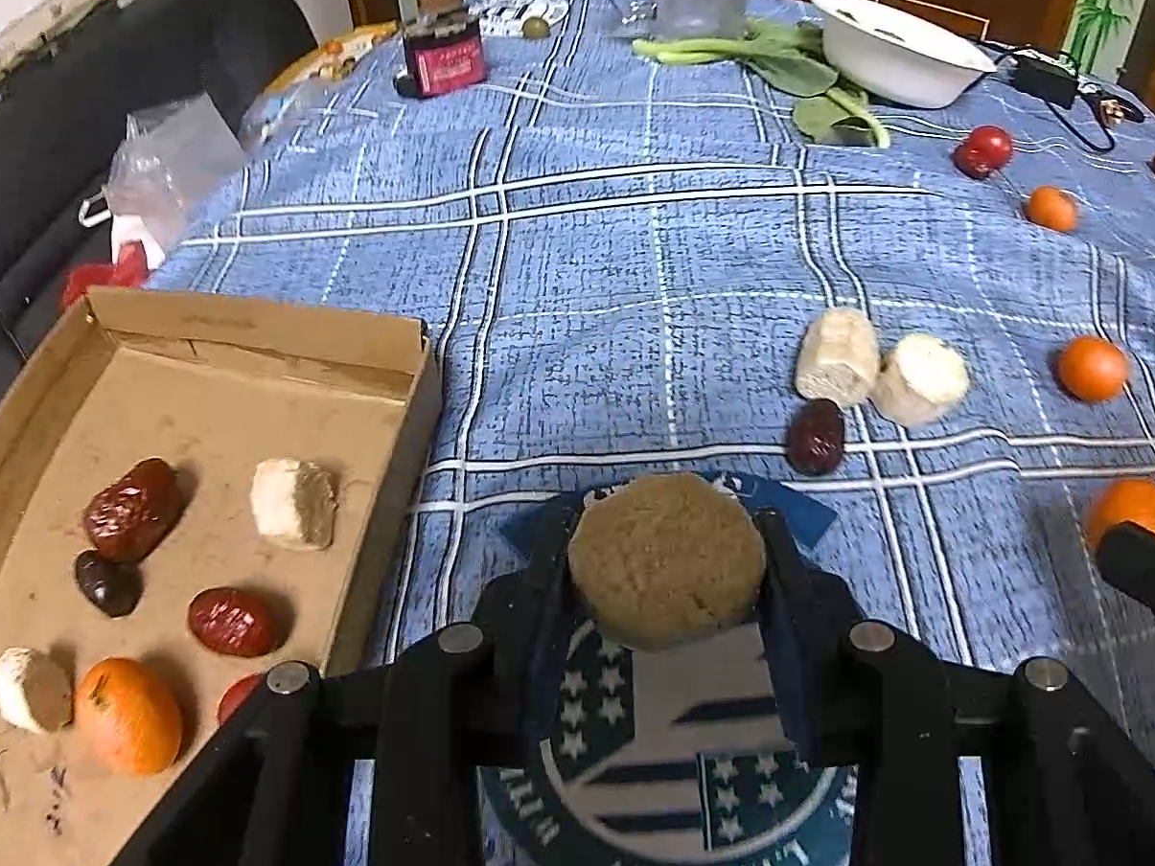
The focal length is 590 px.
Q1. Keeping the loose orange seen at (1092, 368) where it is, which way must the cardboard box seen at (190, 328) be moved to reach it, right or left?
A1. right

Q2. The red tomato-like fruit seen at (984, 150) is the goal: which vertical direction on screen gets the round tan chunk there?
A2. up

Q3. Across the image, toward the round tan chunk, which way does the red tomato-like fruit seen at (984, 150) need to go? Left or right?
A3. left

